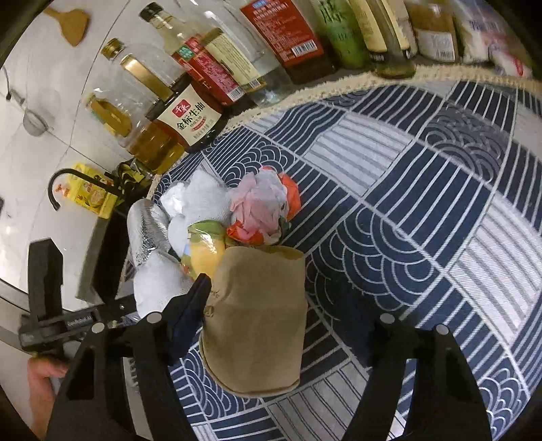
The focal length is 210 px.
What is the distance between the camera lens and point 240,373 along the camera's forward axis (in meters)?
0.085

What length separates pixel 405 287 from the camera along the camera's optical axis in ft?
0.324

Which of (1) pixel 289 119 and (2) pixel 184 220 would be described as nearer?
(2) pixel 184 220

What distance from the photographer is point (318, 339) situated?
0.115 metres

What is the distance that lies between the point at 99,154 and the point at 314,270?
0.820 metres

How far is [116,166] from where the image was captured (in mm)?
607

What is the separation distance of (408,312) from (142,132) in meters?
0.438

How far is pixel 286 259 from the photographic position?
11.0cm

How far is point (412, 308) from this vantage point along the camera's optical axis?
0.300ft

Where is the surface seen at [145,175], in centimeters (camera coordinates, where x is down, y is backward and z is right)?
(-12.4, -44.2, -30.4)

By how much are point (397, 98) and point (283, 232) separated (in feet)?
0.576

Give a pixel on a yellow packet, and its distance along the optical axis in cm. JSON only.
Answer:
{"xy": [206, 254], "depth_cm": 14.8}

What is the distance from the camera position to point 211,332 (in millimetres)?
89

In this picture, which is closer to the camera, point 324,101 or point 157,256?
point 157,256

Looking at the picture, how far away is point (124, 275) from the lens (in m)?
0.310

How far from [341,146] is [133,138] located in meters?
0.358

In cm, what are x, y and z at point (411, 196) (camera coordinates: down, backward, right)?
(-2.0, -11.6, 9.6)

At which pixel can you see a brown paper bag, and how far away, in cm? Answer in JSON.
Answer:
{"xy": [257, 315], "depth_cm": 9.5}

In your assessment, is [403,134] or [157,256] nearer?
[403,134]
